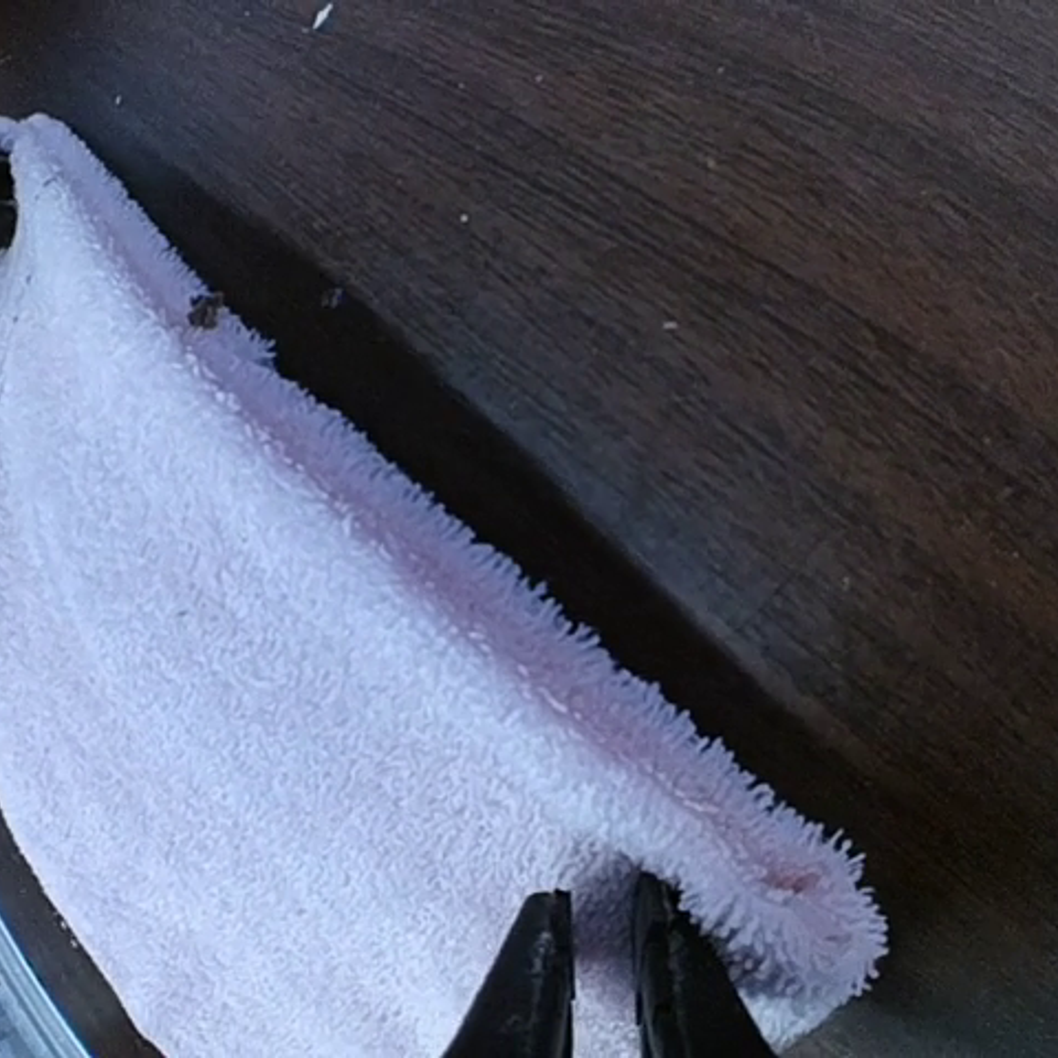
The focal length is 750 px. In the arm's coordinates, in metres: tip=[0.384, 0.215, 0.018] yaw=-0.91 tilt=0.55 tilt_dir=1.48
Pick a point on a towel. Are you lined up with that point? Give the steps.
Towel: pixel (298, 737)
Going straight down, the gripper lands at: (607, 924)
Error right in the image ≈ -0.055 m
Error up in the image ≈ 0.019 m
Image right, in the arm's axes = (cos(yaw), sin(yaw)) = (cos(-0.91), sin(-0.91)) = (0.614, -0.790)
Image up, in the arm's axes = (-sin(yaw), cos(yaw)) = (0.790, 0.614)
Move = error right · image right + error up · image up = -0.055 · (0.614, -0.790) + 0.019 · (0.790, 0.614) = (-0.019, 0.055) m
Goal = tip + move = (0.384, 0.215) + (-0.019, 0.055) = (0.365, 0.270) m
Length of the move = √((-0.019)² + 0.055²) = 0.058 m
Lined up (within 0.02 m)? 0.058 ≥ 0.02, so no
